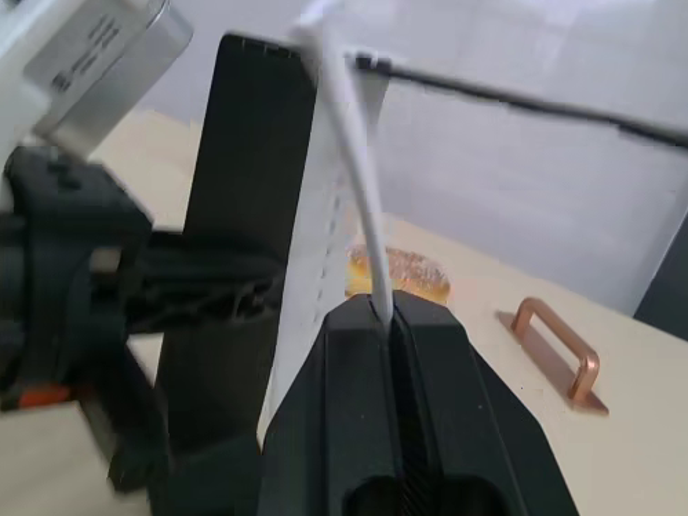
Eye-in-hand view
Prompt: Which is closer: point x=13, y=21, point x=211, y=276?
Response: Point x=13, y=21.

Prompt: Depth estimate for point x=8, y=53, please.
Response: 10.2 cm.

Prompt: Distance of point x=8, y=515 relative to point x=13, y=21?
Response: 16.5 cm.

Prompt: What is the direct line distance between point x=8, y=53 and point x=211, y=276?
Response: 7.8 cm.

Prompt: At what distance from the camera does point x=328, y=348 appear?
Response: 7.2 cm.

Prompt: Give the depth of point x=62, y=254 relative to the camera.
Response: 12.1 cm.

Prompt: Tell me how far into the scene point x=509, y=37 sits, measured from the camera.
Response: 77.8 cm.

